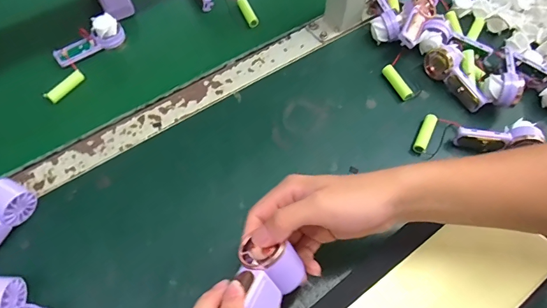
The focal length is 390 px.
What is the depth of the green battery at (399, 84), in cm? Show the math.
Opposite edges: (385, 66), (409, 98)
Physical size ≈ 5.1 cm
Apparent size = √((409 − 385)² + (98 − 66)²) = 40 px
Depth = focal length × physical size / apparent size = 390 × 5.1 / 40 = 49.7 cm
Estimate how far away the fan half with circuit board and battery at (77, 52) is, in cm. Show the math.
Opposite edges: (43, 96), (120, 23)
Physical size ≈ 13.9 cm
Apparent size = √((120 − 43)² + (96 − 23)²) = 106 px
Depth = focal length × physical size / apparent size = 390 × 13.9 / 106 = 51.1 cm
